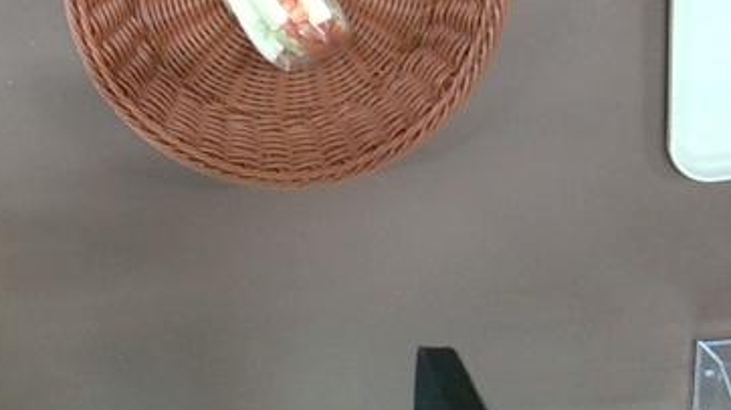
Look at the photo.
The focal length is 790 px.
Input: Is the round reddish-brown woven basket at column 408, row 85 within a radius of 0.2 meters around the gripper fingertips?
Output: No.
